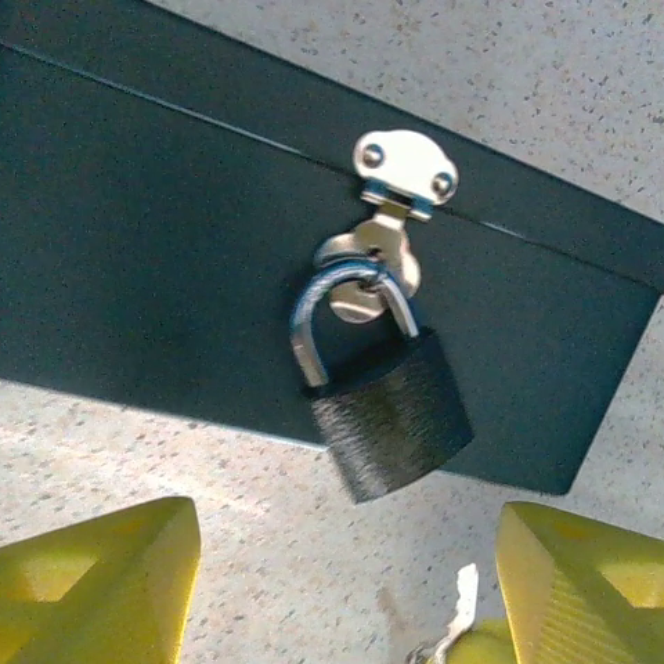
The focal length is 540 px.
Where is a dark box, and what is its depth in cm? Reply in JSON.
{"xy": [147, 249], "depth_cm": 10.4}
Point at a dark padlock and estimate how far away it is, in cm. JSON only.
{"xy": [394, 407], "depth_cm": 11.1}
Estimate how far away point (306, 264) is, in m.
0.111
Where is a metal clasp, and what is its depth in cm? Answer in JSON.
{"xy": [404, 169], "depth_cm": 10.9}
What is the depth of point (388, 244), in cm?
11.1
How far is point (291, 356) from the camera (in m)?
0.116
